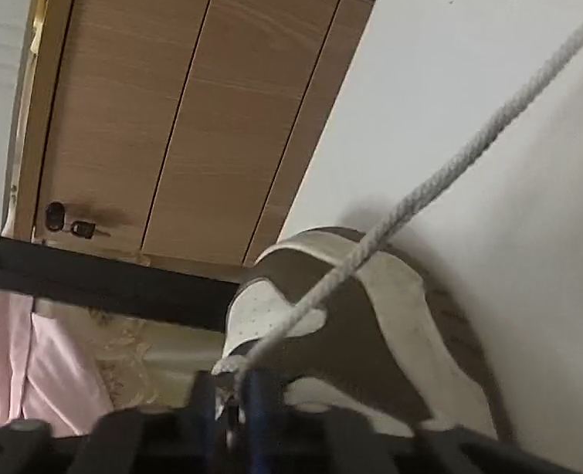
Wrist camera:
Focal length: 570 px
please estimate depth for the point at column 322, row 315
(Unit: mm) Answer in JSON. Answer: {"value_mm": 169}
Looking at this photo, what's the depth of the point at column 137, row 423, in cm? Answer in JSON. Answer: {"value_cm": 8.9}
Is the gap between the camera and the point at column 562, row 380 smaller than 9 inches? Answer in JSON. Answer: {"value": true}
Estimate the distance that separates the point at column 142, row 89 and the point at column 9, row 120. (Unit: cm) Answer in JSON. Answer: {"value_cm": 33.6}
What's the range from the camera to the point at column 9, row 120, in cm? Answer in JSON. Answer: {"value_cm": 31.0}
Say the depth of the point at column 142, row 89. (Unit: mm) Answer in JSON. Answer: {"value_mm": 631}
